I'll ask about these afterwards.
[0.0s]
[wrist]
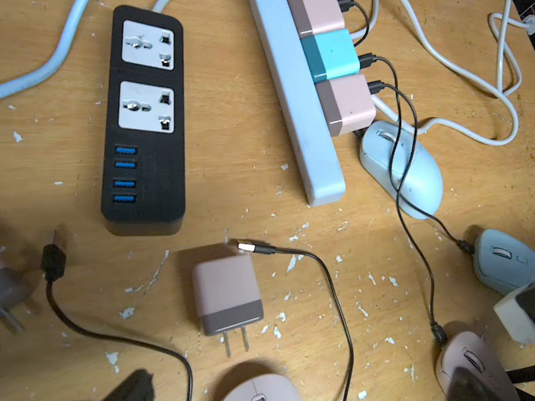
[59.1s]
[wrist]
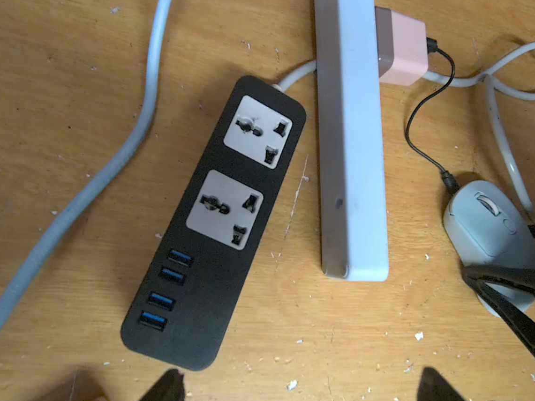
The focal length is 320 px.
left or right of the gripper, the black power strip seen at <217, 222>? left
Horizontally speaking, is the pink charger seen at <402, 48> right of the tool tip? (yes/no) yes
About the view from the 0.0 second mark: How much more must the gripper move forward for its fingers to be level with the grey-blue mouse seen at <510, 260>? ~210 millimetres
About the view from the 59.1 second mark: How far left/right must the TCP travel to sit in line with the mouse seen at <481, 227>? 144 millimetres right
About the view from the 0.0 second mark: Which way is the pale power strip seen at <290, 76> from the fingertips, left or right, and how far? 3 millimetres left
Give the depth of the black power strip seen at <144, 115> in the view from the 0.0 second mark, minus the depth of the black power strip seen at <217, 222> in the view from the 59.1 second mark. 38 millimetres
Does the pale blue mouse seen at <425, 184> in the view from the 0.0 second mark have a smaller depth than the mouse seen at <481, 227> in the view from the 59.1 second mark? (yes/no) no
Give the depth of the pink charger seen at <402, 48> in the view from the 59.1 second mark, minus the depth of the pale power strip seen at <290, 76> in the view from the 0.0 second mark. -40 millimetres
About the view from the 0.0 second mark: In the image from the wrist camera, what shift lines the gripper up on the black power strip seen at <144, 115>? 101 millimetres left, then 42 millimetres up
